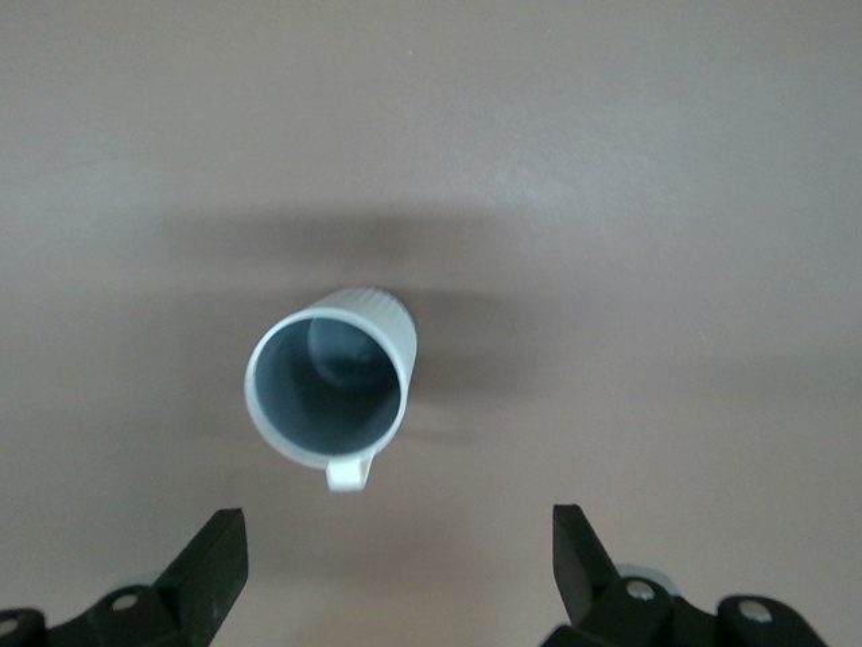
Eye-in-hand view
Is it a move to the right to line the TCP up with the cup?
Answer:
No
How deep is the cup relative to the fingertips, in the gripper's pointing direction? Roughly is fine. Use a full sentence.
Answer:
The forward distance from the fingertips along the gripper's axis to the cup is 8 inches.
